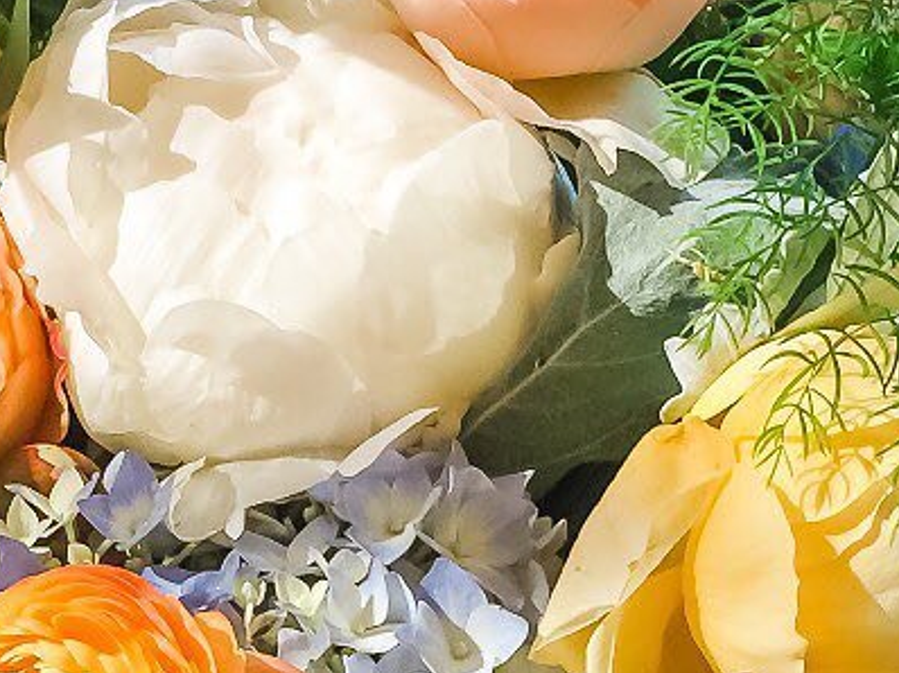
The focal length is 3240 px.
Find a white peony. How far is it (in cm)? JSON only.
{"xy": [269, 220], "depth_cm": 59.3}
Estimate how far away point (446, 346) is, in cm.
59.7
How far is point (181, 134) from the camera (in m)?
0.596
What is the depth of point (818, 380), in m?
0.567
